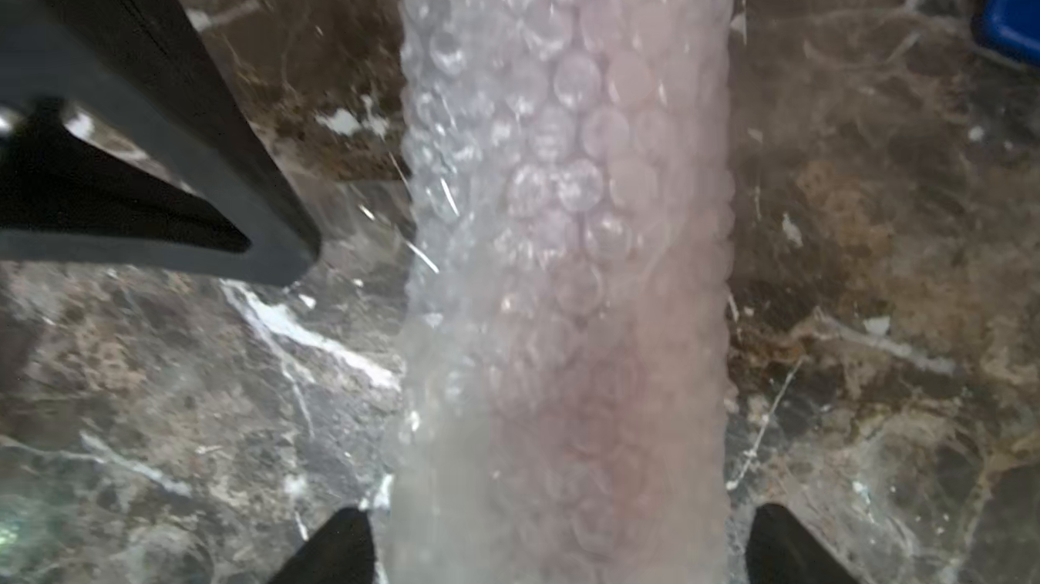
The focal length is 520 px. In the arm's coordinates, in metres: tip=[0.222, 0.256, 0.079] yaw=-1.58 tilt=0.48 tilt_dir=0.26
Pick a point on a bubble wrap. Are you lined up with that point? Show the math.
Bubble wrap: at (556, 557)
Where the gripper would land: (572, 501)
Gap right in the image ≈ -0.003 m
Gap up in the image ≈ -0.011 m
Image right, in the arm's axes = (cos(yaw), sin(yaw)) = (cos(-1.58), sin(-1.58)) = (-0.009, -1.000)
Image up, in the arm's axes = (-sin(yaw), cos(yaw)) = (1.000, -0.009)
Move = gap right × image right + gap up × image up = -0.003 × (-0.009, -1.000) + (-0.011) × (1.000, -0.009) = (-0.011, 0.003) m
Target = tip + move = (0.222, 0.256) + (-0.011, 0.003) = (0.211, 0.259) m
Distance to move = √((-0.011)² + 0.003²) = 0.011 m
Lined up (within 0.02 m)? 0.011 < 0.02, so yes
